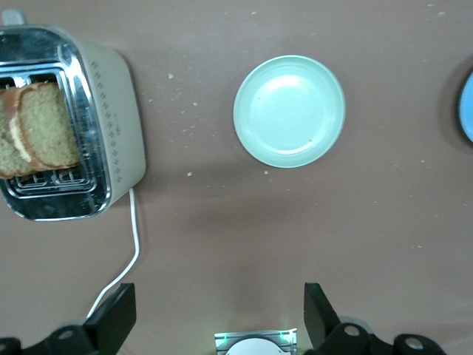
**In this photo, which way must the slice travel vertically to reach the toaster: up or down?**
up

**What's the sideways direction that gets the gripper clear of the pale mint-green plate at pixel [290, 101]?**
left

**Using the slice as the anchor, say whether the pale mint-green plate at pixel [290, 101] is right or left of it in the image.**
right

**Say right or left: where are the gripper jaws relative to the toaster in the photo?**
right

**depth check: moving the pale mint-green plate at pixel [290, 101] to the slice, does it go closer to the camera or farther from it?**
closer

